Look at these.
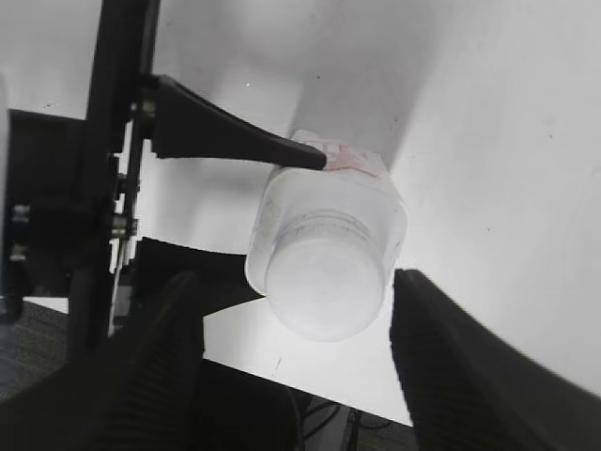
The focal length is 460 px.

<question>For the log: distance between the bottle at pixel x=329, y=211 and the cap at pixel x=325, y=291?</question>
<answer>About 29 millimeters.</answer>
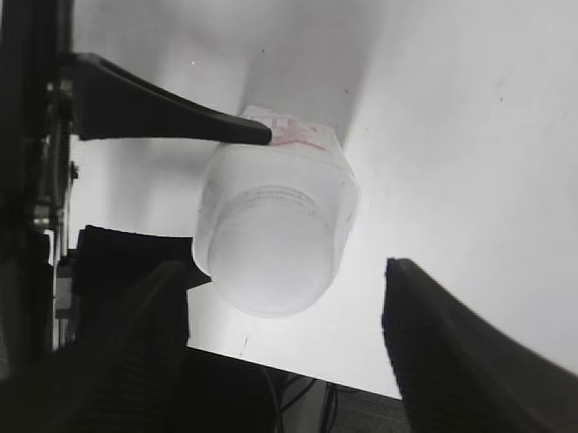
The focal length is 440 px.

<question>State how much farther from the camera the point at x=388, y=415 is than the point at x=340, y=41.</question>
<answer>About 975 millimeters.</answer>
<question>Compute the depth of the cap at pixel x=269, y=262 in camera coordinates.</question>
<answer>About 131 millimeters.</answer>
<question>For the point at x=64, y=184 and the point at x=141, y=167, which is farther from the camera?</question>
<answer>The point at x=141, y=167.</answer>
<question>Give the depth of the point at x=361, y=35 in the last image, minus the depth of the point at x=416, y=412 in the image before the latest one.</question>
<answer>128 millimeters.</answer>
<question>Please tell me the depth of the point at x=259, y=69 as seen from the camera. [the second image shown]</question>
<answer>About 238 millimeters.</answer>
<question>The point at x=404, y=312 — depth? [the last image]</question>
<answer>About 103 millimeters.</answer>
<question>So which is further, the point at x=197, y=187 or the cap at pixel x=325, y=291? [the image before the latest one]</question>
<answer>The point at x=197, y=187.</answer>
